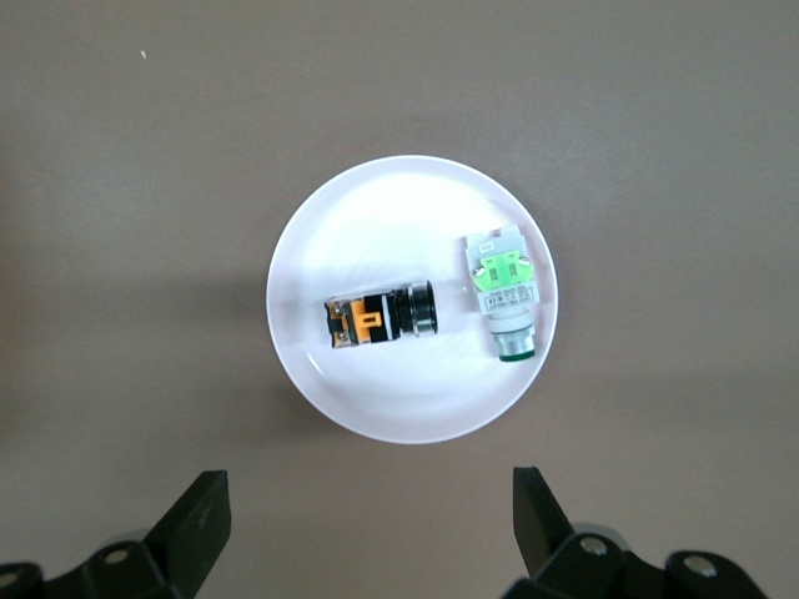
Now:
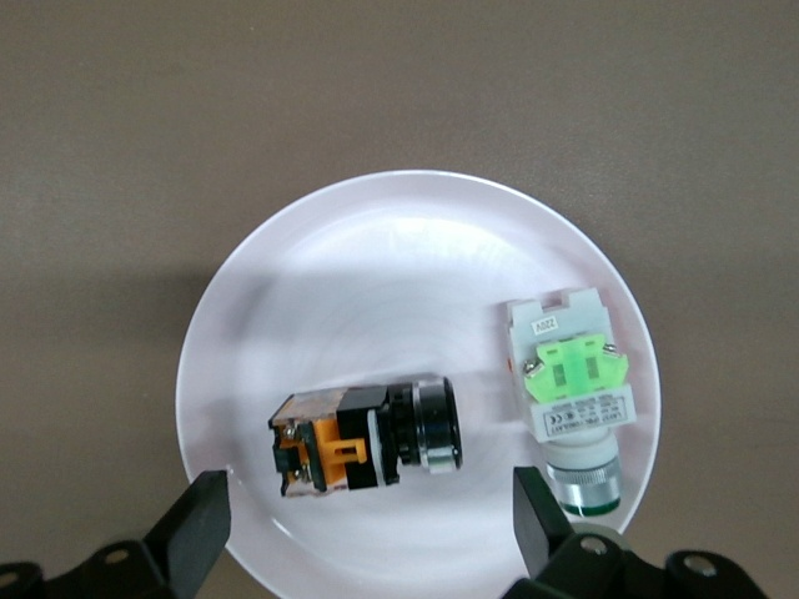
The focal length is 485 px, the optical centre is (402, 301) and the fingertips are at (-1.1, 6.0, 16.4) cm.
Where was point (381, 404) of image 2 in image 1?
[389, 292]
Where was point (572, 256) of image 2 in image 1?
[504, 206]
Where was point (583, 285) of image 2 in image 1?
[512, 224]
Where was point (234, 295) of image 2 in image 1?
[299, 234]
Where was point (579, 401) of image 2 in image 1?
[505, 290]
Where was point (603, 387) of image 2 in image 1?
[519, 281]
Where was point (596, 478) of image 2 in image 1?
[517, 336]
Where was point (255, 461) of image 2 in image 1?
[312, 336]
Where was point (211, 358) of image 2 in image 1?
[286, 274]
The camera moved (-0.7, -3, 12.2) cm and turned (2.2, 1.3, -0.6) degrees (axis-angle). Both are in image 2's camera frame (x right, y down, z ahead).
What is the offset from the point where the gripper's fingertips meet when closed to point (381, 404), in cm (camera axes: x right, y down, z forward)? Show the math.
Same point in image 1: (389, 292)
Lens distortion: small
With the camera's turn undone = (389, 292) rotated by (-2.2, -1.3, 0.6) degrees = (378, 310)
Parallax in y = 310 - 404 = -94 px
Pixels from centre = 310 - 301 = 9 px
Depth = (focal length * move down - pixels from centre * move ahead) / parallax = (485 * (-3) - 9 * 12.2) / (-94) = (-1455 - 109.8) / (-94) = -1564.8 / (-94) = 16.6 cm
Right of the camera = (x - centre x) * depth / focal length = (381 - 402) * 16.6 / 485 = -0.7 cm
Down from the camera = (y - centre y) * depth / focal length = (404 - 301) * 16.6 / 485 = 3.5 cm
From the fingertips = (right, down, depth) - fingertips = (-0.7, 3.5, 16.6) - (-1.1, 6.0, 16.4) = (0.4, -2.5, 0.2) cm
Would closing now pinch that exact spot? no
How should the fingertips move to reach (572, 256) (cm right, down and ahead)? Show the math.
Same point in image 1: (504, 206)
Lens distortion: small
With the camera's turn undone = (504, 206) rotated by (-2.2, -1.3, 0.6) degrees = (493, 227)
Parallax in x = 493 - 572 = -79 px
Pixels from centre = 493 - 402 = 91 px
Depth = (focal length * move right - pixels from centre * move ahead) / parallax = (485 * (-0.7) - 91 * 12.2) / (-79) = (-339.5 - 1110.2) / (-79) = -1449.7 / (-79) = 18.4 cm
Right of the camera = (x - centre x) * depth / focal length = (572 - 402) * 18.4 / 485 = 6.4 cm
Down from the camera = (y - centre y) * depth / focal length = (256 - 301) * 18.4 / 485 = -1.7 cm
From the fingertips = (right, down, depth) - fingertips = (6.4, -1.7, 18.4) - (-1.1, 6.0, 16.4) = (7.5, -7.7, 2.0) cm
Would closing now pinch that exact spot? no
